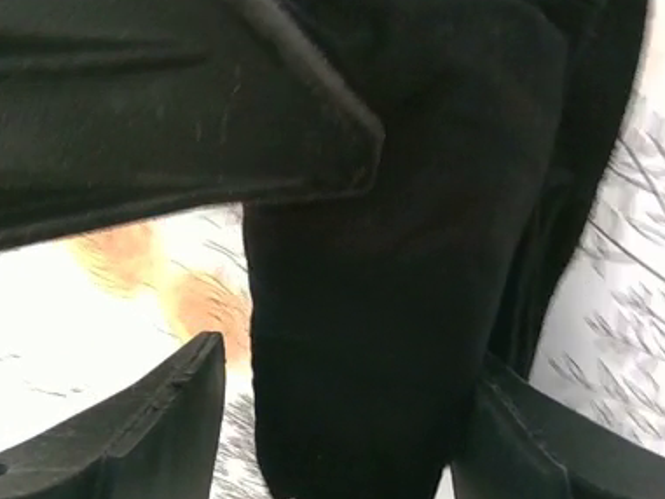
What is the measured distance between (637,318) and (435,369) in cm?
5.2

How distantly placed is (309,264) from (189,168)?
0.031 m

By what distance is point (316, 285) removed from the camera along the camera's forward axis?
12.1 cm

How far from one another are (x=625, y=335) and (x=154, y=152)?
0.337ft

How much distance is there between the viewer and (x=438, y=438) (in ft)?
0.391

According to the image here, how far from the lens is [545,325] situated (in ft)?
0.487

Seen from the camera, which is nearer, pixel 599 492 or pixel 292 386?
pixel 599 492

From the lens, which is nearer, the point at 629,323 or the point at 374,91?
the point at 374,91

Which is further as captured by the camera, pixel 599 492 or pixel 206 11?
pixel 206 11

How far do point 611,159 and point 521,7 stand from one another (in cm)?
4.2

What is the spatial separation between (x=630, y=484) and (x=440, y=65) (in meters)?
0.065

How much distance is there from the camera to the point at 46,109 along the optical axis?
85 millimetres

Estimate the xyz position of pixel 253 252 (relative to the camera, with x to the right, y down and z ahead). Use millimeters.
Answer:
(-15, 1, 128)

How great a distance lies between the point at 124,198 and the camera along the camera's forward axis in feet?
0.312

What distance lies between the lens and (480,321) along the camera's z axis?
0.115 meters

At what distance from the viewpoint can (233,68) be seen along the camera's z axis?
0.304 feet

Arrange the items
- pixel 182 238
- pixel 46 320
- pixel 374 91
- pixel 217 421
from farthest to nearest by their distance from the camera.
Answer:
pixel 46 320, pixel 182 238, pixel 217 421, pixel 374 91

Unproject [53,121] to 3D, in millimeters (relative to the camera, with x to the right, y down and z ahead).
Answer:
(-35, -16, 86)

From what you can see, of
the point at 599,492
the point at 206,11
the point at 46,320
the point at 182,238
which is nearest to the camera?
the point at 599,492

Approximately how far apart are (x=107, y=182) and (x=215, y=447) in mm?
63

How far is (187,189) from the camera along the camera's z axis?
99 mm

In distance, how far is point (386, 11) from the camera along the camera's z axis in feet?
0.344

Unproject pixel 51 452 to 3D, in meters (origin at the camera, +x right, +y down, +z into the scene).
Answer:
(-0.034, 0.024, 0.082)
